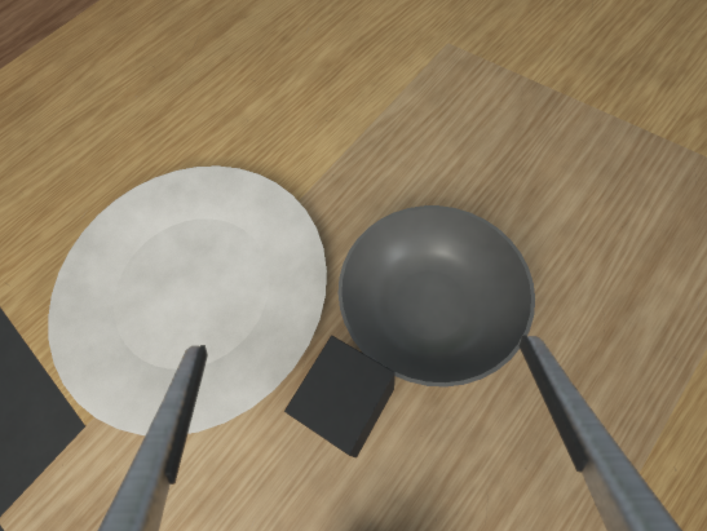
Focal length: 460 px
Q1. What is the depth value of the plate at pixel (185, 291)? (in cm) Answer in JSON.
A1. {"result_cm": 42.7}

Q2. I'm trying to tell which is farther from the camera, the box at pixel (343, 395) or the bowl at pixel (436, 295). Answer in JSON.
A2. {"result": "bowl"}

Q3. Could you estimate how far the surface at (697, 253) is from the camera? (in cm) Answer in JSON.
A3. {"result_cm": 41.1}

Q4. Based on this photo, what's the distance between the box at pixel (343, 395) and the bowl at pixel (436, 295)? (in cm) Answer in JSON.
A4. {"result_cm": 14.2}

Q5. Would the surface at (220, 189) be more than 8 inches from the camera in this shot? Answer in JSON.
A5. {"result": true}

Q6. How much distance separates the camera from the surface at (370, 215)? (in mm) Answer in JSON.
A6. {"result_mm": 450}

